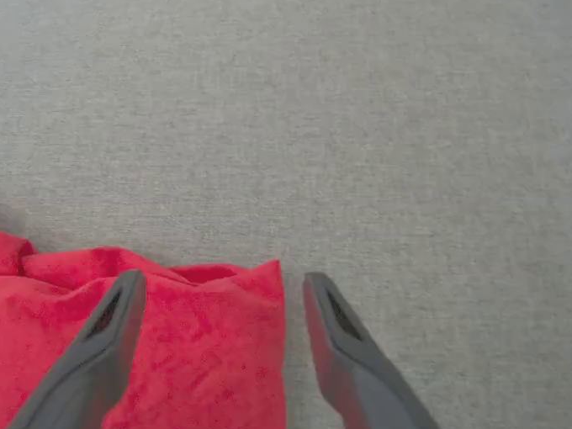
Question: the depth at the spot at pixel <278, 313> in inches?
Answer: 6.9 inches

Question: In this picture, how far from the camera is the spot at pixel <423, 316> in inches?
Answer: 7.5 inches

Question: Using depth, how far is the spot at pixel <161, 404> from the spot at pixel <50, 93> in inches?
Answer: 8.4 inches

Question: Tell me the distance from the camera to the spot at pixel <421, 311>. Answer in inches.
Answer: 7.5 inches

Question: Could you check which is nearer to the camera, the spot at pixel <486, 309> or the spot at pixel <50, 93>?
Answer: the spot at pixel <486, 309>

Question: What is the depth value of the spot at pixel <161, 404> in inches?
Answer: 6.1 inches

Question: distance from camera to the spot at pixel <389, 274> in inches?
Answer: 7.8 inches

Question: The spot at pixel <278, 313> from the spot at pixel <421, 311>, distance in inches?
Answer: 2.5 inches

